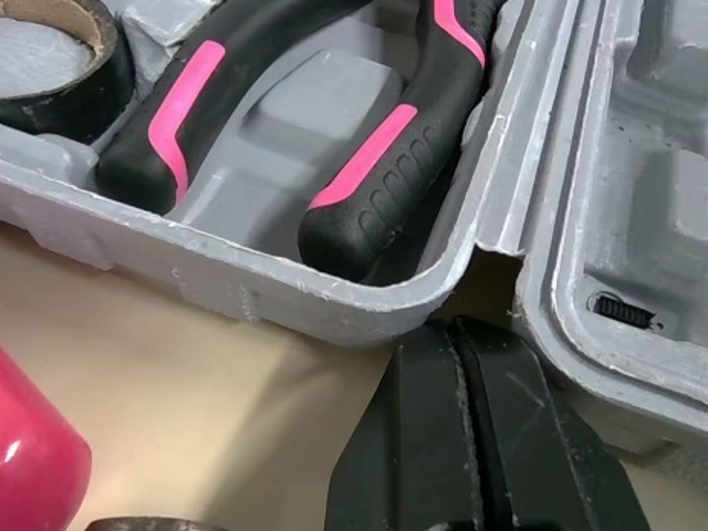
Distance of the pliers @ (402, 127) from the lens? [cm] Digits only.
10.3
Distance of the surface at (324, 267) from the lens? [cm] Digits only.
9.2
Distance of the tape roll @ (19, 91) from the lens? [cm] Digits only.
10.6
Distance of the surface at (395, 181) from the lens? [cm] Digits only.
9.6
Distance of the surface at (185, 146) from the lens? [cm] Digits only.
9.9
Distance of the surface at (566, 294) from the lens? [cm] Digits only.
8.3
